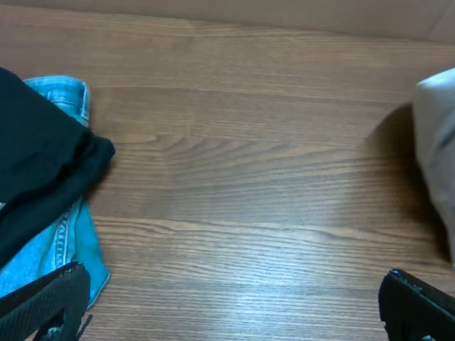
The direction the dark garment at 20,156 must move sideways to be horizontally centred in the image is right.
From the camera's view, the light blue garment at 66,242 is located, with respect to the hand, on the left.
The vertical direction in the picture that takes the dark garment at 20,156 to the light blue garment at 66,242 is down.
